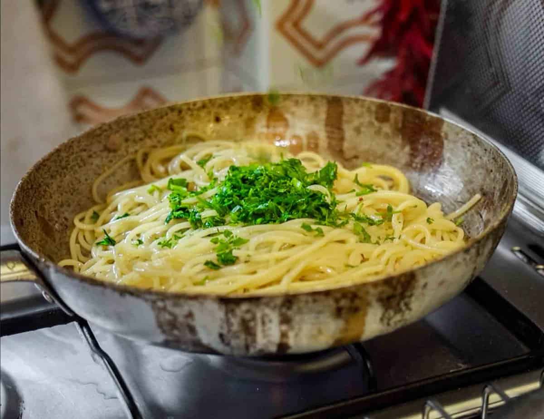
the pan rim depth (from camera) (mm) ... 466
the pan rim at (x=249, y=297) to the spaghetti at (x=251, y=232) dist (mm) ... 119
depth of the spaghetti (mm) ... 581
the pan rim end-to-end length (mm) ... 260
